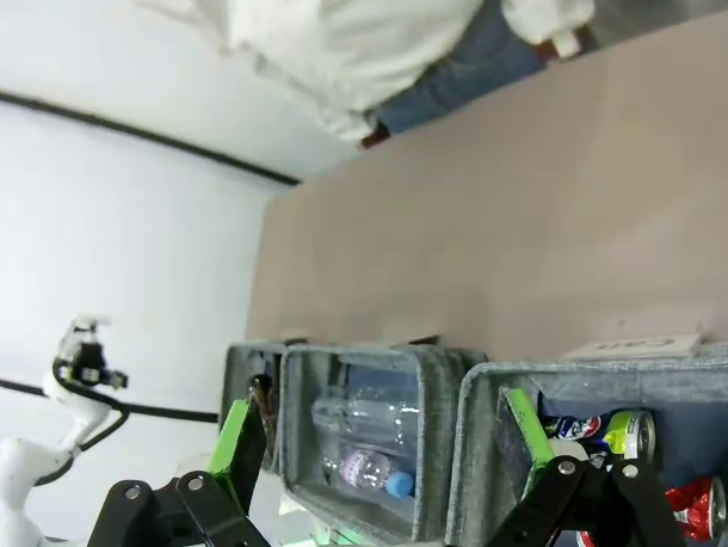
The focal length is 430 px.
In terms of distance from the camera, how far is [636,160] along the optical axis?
0.354 meters

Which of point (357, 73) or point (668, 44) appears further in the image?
point (357, 73)

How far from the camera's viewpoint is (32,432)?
98.0cm

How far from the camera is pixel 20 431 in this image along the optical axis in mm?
958

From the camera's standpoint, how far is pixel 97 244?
1181 millimetres

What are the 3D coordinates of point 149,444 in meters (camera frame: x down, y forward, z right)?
(0.539, 1.181, -0.680)

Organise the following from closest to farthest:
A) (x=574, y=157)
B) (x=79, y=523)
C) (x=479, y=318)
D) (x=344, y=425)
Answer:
1. (x=574, y=157)
2. (x=479, y=318)
3. (x=344, y=425)
4. (x=79, y=523)

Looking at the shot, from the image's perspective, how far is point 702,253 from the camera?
28.8 centimetres

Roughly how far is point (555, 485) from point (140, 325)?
1358 millimetres

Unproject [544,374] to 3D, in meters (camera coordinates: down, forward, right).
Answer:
(0.094, 0.375, 0.170)

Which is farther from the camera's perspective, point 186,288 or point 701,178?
point 186,288

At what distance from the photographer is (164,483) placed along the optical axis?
1.189 meters

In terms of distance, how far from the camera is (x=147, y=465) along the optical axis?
116.9cm

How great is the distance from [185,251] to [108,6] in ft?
2.700

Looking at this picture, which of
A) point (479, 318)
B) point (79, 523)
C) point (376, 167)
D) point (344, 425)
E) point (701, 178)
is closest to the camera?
point (701, 178)

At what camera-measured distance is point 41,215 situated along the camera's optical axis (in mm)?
1086

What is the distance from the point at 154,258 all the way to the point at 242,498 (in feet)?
4.405

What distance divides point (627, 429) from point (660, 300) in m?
0.122

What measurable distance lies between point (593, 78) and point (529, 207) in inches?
6.74

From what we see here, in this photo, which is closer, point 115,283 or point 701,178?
point 701,178

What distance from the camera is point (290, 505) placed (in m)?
0.929

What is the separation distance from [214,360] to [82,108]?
38.63 inches

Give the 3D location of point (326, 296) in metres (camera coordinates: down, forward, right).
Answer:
(0.041, 0.766, -0.067)
